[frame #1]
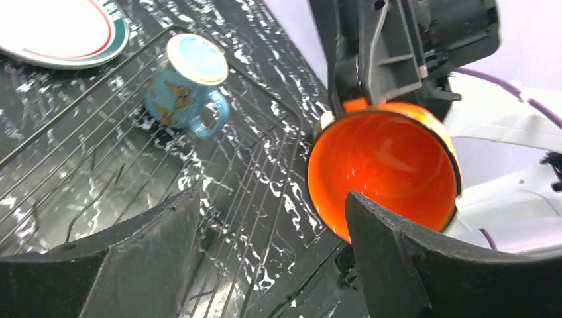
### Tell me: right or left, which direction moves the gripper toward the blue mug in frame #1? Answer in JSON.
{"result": "left"}

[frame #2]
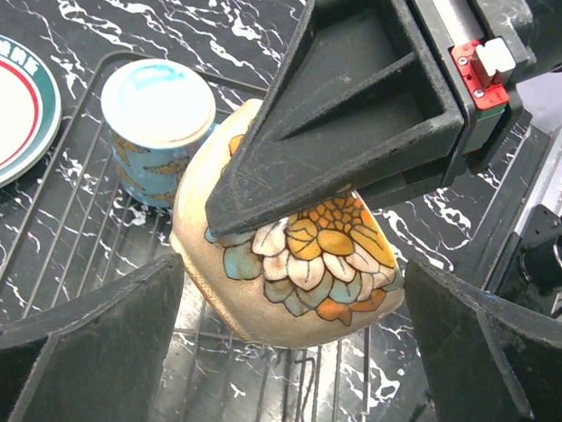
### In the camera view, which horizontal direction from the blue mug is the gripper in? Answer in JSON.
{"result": "right"}

